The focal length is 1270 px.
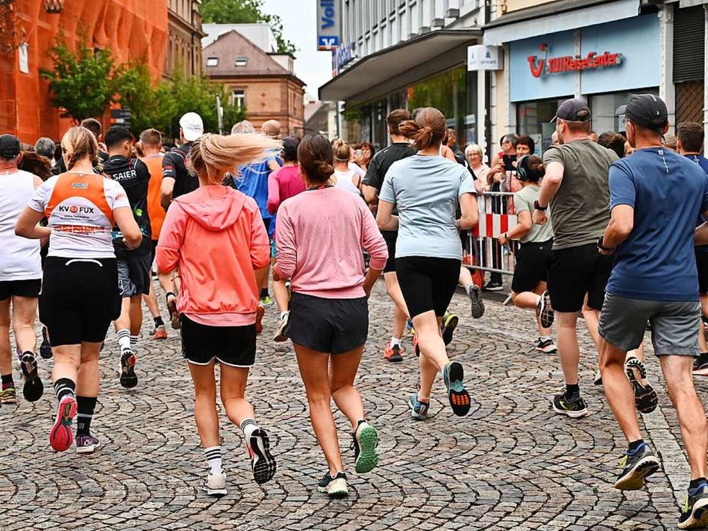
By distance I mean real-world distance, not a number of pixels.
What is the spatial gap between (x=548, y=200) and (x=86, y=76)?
4199cm

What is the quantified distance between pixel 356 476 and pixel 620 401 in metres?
1.53

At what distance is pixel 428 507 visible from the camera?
6159 millimetres

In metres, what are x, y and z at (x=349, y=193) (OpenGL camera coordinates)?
(-0.02, 0.38, -6.65)

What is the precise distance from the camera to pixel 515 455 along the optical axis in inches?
284

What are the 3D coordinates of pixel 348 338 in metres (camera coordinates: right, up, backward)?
(-0.03, -0.37, -6.49)

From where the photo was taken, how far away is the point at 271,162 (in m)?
13.7

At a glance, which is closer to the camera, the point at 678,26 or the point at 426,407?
the point at 426,407

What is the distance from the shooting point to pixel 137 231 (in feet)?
24.2

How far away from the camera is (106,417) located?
866 centimetres

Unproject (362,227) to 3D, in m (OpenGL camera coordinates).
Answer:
(0.04, 0.20, -6.63)

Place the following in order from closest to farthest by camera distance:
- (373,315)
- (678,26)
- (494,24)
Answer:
(373,315), (678,26), (494,24)

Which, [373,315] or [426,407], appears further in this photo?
[373,315]

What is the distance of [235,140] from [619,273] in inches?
82.9

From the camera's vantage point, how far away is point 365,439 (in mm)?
6242

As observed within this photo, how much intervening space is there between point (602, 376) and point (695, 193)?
101 cm

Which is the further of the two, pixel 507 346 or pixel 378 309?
pixel 378 309

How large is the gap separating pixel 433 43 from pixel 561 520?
74.2ft

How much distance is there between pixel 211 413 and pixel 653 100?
8.97 feet

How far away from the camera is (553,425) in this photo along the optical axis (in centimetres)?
804

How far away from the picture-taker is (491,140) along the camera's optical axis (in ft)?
89.5

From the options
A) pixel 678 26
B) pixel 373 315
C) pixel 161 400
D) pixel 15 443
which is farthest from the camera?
pixel 678 26

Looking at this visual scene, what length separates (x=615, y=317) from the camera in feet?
20.2
